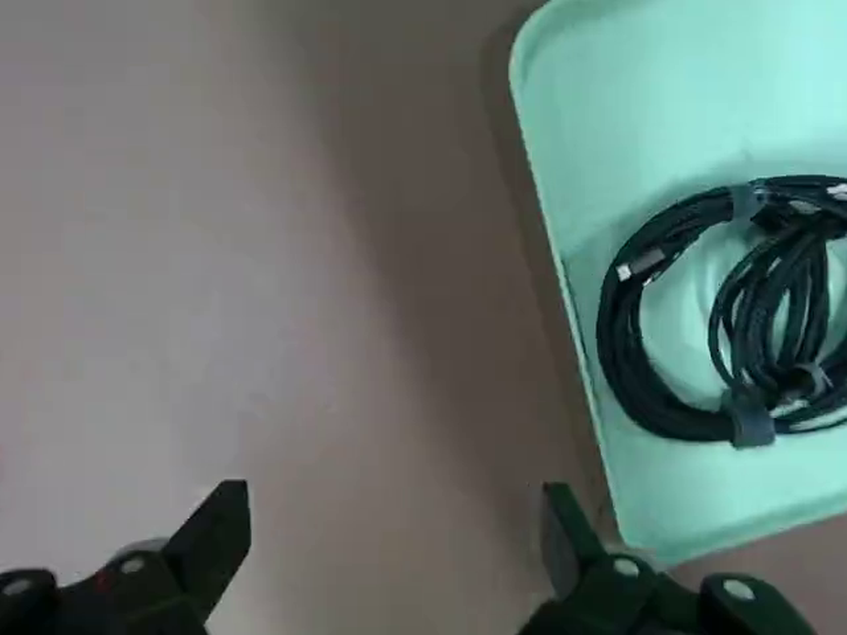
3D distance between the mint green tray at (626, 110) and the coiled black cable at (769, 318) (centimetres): 15.9
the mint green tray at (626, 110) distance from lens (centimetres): 29.3
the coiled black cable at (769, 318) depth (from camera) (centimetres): 32.1
